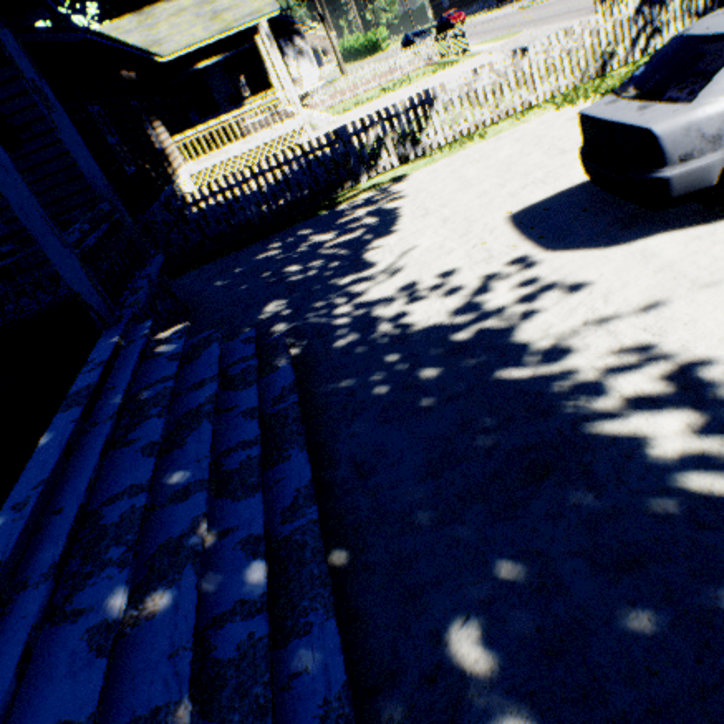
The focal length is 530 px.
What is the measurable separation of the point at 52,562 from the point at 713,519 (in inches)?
138

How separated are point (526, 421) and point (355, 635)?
1.81 m

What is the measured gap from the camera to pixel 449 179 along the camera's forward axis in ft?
31.0

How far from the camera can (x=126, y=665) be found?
9.16 feet

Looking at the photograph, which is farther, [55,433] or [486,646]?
[55,433]

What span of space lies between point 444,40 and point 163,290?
26.6 m

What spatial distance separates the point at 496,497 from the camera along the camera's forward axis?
11.2ft

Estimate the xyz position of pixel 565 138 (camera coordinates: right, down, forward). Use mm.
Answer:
(3598, -3956, 8888)

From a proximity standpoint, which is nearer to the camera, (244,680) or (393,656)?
(244,680)

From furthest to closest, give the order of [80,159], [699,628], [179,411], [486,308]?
[80,159] > [486,308] > [179,411] > [699,628]

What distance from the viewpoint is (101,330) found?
591cm

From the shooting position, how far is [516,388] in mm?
4162

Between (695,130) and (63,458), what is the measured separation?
5773 mm

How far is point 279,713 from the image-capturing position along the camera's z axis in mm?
2710

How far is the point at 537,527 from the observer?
3.12 metres

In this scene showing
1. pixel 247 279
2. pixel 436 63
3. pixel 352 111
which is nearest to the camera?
pixel 247 279

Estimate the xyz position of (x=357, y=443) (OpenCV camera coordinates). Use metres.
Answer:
(-0.03, 0.65, 4.40)

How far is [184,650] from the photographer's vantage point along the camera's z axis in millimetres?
2719

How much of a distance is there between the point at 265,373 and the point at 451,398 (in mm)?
2147

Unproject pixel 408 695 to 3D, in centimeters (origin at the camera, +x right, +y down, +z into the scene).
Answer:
(23, 161, 270)

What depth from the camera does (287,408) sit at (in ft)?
16.1

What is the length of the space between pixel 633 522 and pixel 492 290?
10.2 feet

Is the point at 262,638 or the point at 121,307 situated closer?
the point at 262,638
